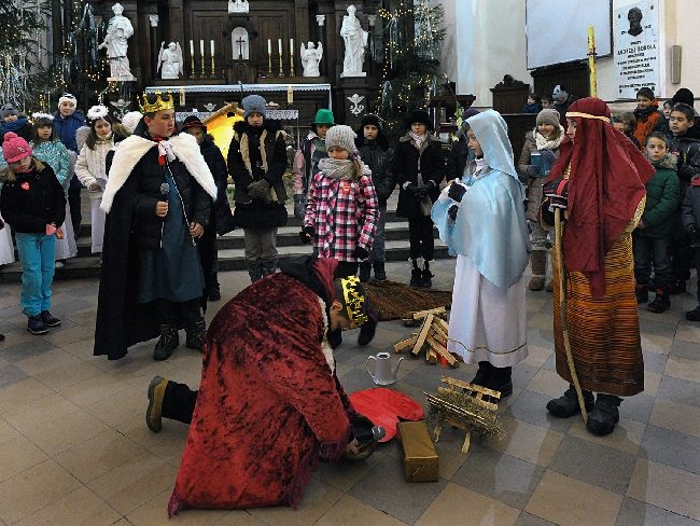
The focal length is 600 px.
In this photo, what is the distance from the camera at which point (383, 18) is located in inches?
588

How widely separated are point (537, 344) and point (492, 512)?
2.37 metres

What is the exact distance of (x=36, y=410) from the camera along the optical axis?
3.83 m

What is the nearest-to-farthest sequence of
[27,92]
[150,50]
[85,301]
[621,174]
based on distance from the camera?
[621,174] → [85,301] → [27,92] → [150,50]

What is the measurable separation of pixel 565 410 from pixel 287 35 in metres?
12.6

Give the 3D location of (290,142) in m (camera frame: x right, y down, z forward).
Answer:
(-1.01, -2.04, 10.22)

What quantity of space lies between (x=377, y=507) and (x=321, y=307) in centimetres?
96

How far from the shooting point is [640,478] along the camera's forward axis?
9.52ft

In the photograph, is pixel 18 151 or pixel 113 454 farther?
pixel 18 151

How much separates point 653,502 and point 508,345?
1127 millimetres

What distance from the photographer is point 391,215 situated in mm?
8812

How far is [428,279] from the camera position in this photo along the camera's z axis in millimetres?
6418

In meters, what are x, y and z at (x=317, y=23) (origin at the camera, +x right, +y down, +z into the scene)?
(-0.78, -5.68, 14.27)

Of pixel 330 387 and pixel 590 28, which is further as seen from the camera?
pixel 590 28

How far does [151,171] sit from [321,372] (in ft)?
8.19

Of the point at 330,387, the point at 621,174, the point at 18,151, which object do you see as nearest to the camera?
the point at 330,387

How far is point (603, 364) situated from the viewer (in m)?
3.27

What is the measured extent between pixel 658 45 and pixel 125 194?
8.82 m

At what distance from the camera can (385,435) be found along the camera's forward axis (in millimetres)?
3203

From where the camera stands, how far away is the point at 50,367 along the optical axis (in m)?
4.54

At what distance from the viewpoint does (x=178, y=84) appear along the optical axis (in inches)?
510

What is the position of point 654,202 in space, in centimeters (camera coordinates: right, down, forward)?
(275, -55, 544)

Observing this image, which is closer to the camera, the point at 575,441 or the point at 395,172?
the point at 575,441
